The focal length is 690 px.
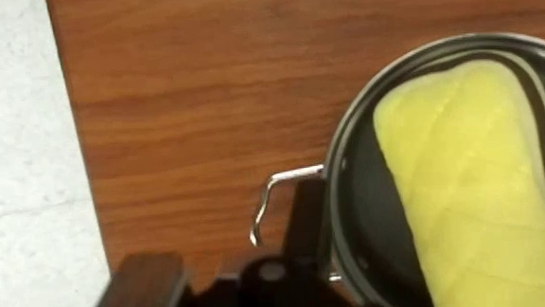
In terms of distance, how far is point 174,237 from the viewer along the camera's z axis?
24.5 centimetres

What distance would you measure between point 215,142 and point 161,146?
0.060 ft

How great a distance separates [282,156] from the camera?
0.767ft

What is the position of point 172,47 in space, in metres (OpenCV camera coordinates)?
(-0.032, -0.035, 0.235)

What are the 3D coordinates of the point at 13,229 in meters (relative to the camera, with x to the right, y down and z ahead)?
(-0.371, 0.110, 1.091)

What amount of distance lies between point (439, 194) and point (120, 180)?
117mm

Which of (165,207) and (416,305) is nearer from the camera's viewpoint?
(416,305)

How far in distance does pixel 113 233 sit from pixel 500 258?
0.135m

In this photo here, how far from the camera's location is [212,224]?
242 millimetres

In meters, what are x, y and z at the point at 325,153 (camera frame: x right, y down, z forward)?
(0.018, 0.000, 0.231)

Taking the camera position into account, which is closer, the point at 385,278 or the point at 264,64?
the point at 385,278

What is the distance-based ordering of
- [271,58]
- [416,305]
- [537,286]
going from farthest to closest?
[271,58] > [416,305] > [537,286]

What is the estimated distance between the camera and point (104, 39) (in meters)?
0.239

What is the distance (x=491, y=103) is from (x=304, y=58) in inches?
2.99

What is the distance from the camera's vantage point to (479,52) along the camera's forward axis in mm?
182

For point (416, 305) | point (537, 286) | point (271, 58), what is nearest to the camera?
point (537, 286)

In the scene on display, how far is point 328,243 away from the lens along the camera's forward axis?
0.433ft

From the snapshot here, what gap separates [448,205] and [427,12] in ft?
0.240

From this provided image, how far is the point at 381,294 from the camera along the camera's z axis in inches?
8.05

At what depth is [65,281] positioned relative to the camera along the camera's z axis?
108.9cm

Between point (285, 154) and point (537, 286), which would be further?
point (285, 154)

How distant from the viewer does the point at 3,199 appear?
108.6 cm

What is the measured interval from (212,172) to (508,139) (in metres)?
0.107
